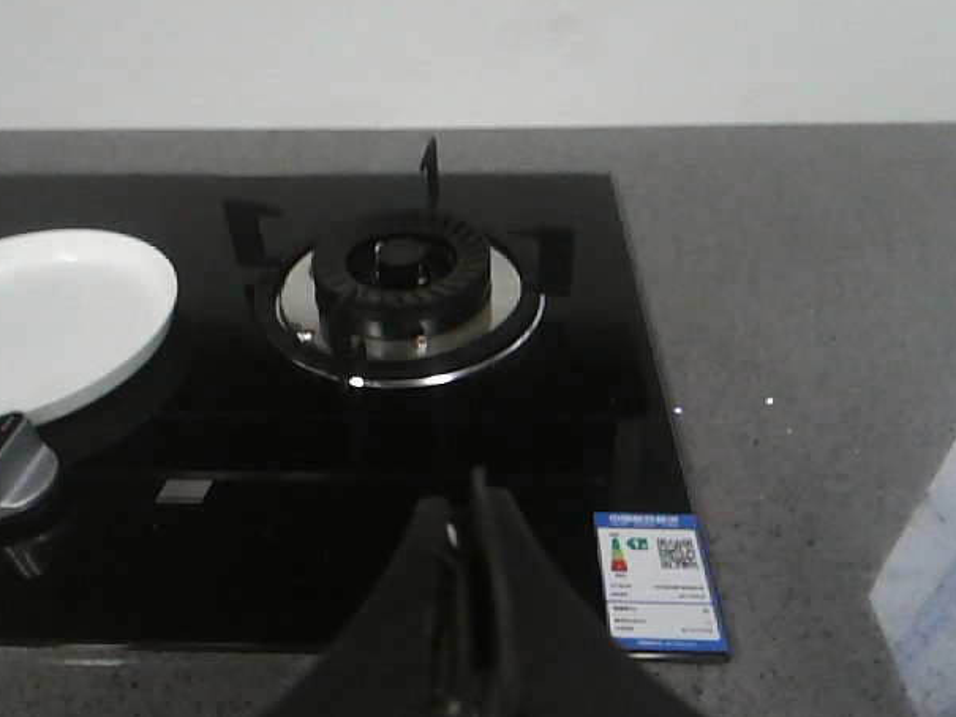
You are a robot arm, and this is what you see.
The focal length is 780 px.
vertical end effector jog to the blue-and-white label in wrist frame: 14.0 centimetres down.
sensor-to-plate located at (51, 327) distance: 46.7 centimetres.
the plate horizontal side vs hand: Left.
the blue-and-white label distance along gripper axis: 17.7 centimetres.
fingertip-to-blue-and-white label lateral offset: 8.4 centimetres to the right.
